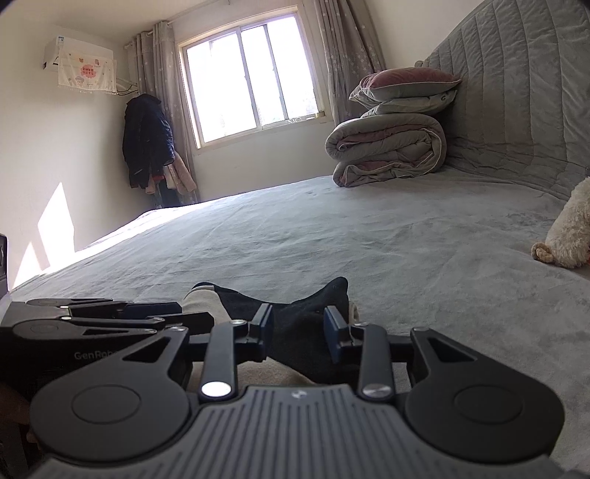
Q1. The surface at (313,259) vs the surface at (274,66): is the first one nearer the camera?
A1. yes

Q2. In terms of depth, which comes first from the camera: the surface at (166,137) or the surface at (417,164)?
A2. the surface at (417,164)

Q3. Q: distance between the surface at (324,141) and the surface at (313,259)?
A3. roughly 2.31 metres

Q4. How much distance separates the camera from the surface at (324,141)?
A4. roughly 2.52 metres

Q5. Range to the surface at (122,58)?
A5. roughly 2.10 metres

